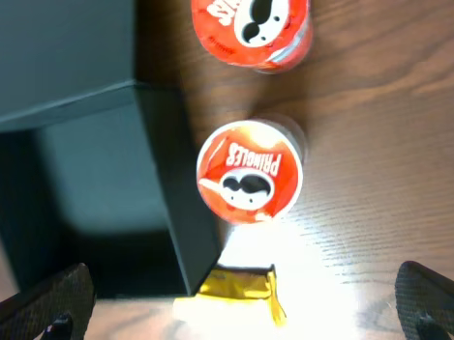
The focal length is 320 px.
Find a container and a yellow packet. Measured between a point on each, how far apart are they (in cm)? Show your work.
Container: at (252, 154), depth ≈ 20.5 cm
Yellow packet: at (236, 291), depth ≈ 31.8 cm
Gap in the image plane ≈ 13.3 cm
Depth gap = 31.8 - 20.5 = 11.3 cm
Straight-line distance = sqrt(gap in the image plane^2 + depth gap^2) = sqrt(13.3^2 + 11.3^2) = 17.5 cm
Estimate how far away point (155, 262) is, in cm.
34.8
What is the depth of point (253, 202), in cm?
21.2
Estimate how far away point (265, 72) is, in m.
0.280
